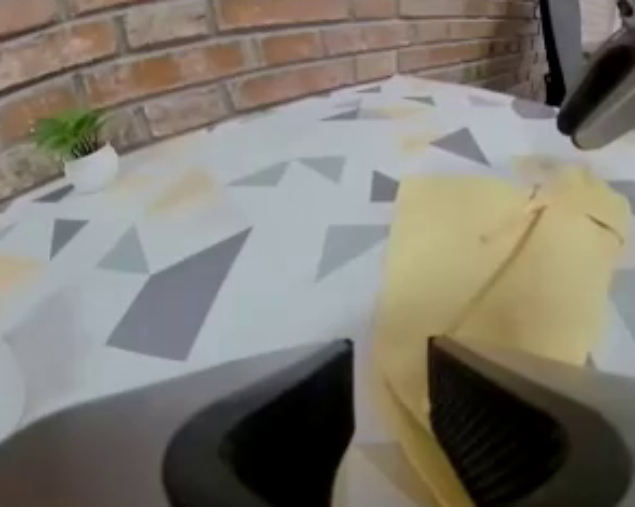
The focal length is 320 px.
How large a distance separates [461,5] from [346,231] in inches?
28.75

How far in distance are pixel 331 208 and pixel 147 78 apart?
0.319 m

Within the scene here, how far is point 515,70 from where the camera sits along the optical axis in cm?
83.6

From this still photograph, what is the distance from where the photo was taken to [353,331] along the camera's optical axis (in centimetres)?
17.7

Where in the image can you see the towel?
(500, 264)

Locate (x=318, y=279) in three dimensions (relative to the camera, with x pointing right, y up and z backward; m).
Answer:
(0.000, -0.016, -0.209)

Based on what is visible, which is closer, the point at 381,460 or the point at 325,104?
the point at 381,460

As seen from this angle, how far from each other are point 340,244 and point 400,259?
0.148 ft

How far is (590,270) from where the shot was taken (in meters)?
0.157

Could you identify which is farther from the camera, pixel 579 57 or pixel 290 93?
pixel 579 57

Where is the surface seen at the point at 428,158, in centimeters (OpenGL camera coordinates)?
(11.3, 9.7, -30.8)

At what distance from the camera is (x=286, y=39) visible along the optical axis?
1.444 ft

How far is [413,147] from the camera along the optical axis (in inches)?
13.07

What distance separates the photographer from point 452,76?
682 mm

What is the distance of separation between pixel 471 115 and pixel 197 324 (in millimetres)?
418

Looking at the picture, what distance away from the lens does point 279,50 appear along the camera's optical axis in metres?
0.445

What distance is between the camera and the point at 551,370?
0.065 metres

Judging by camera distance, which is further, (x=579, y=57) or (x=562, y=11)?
(x=579, y=57)
